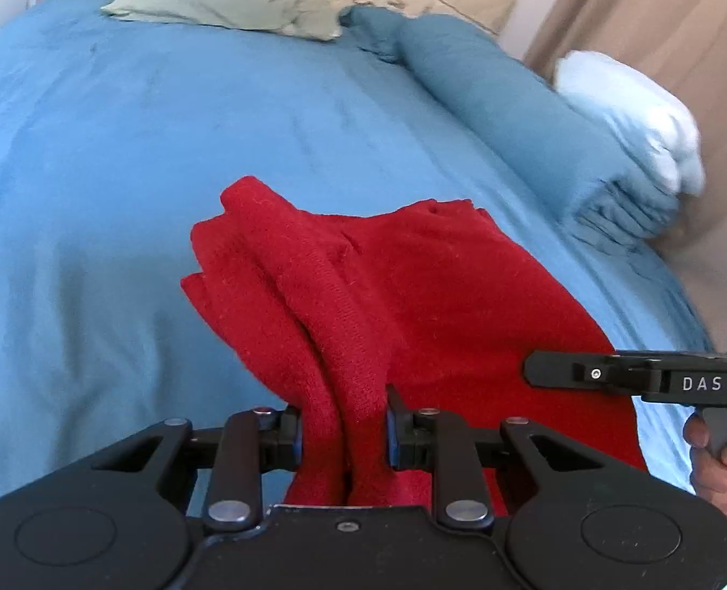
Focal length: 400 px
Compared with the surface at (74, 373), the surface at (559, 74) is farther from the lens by 0.634 m.
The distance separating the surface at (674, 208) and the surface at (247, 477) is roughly 1.123 m.
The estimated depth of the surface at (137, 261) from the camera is 0.289 m.
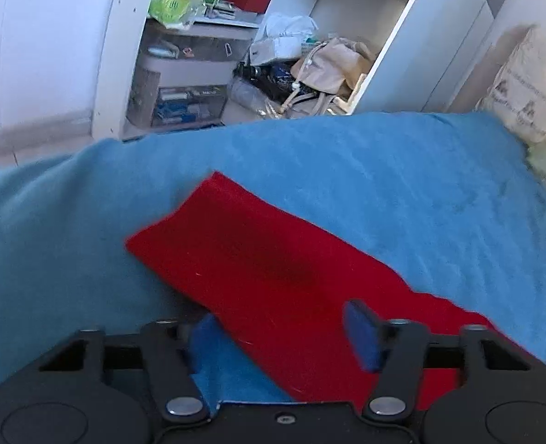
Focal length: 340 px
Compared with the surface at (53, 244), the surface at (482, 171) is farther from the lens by 0.380 m.
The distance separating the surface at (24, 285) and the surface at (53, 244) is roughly 0.025 m.
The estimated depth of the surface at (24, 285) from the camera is 0.116 m.
